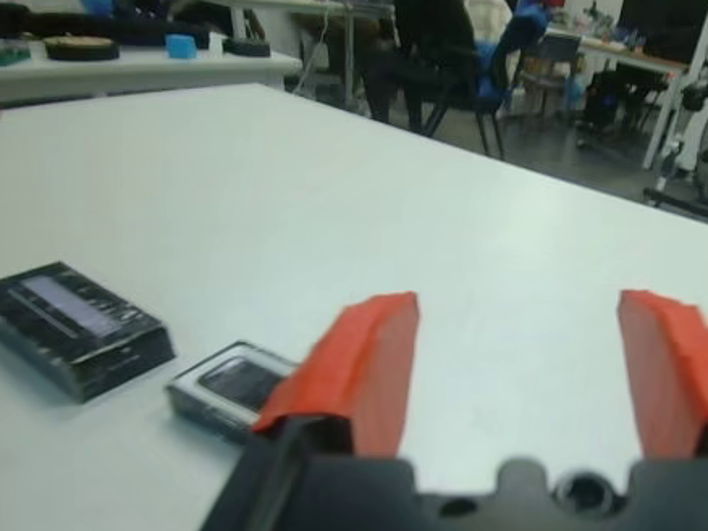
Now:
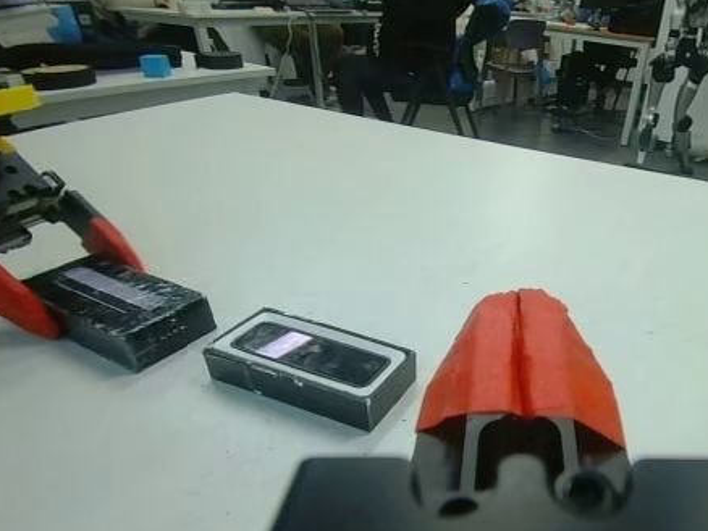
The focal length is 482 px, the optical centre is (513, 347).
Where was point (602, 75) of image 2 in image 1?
[631, 95]
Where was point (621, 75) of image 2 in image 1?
[651, 97]
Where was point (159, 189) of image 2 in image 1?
[156, 185]
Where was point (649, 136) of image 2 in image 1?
[671, 163]
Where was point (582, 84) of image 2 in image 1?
[611, 103]
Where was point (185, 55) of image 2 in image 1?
[213, 38]
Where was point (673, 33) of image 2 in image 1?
[707, 63]
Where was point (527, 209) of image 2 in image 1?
[535, 244]
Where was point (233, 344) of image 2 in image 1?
[198, 382]
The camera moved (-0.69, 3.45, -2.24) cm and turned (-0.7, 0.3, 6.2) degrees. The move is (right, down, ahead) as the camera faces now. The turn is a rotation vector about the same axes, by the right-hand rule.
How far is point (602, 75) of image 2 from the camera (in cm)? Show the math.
Match in image 1: (631, 95)
Lens distortion: small
With the camera's turn undone = (631, 95) rotated by (0.7, -0.3, -6.2) degrees = (601, 77)
Disparity in y = 77 − 75 = 2 px, too small to triangulate
Depth ≈ 334.3 cm
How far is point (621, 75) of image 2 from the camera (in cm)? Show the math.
Match in image 1: (651, 97)
Lens distortion: small
With the camera's turn undone = (651, 97) rotated by (0.7, -0.3, -6.2) degrees = (621, 76)
Disparity in y = 76 − 75 = 1 px, too small to triangulate
Depth ≈ 343.2 cm
